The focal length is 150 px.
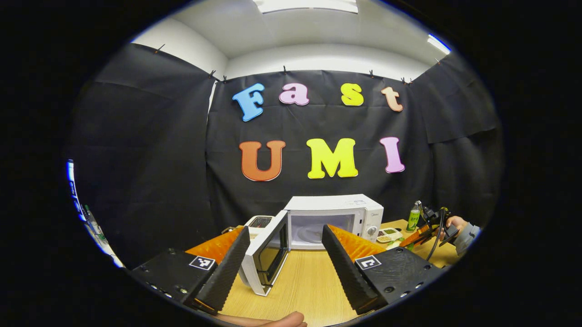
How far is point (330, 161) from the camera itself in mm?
886

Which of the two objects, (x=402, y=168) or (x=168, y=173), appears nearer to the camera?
(x=168, y=173)

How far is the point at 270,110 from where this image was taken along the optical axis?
947 mm

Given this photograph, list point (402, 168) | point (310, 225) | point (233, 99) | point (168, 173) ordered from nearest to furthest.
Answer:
point (310, 225), point (168, 173), point (402, 168), point (233, 99)

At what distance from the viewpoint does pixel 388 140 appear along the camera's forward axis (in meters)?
0.818

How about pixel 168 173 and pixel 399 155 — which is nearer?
pixel 168 173

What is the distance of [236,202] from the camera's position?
89.3cm

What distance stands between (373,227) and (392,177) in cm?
55.9

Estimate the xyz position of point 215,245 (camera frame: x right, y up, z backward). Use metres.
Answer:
(-0.059, -0.075, -0.092)

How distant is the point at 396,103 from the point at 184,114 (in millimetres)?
1563

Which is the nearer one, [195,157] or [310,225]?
[310,225]

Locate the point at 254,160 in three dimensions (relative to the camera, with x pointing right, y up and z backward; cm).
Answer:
(-21.1, 3.5, -91.4)

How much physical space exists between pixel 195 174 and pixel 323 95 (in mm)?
1076

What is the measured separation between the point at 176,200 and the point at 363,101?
1478mm

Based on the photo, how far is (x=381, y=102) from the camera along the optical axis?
844mm

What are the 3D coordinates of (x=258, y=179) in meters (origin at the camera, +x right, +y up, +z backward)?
(-0.188, -0.099, -0.901)

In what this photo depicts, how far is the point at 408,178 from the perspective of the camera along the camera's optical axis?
0.770m

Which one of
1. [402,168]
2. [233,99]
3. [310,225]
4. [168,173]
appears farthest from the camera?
[233,99]

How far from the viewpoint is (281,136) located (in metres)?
0.932

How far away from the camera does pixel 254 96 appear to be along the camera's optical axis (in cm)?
95.7

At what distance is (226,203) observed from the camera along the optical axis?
0.902 meters

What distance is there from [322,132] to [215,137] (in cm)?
72.6

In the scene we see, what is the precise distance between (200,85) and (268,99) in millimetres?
551
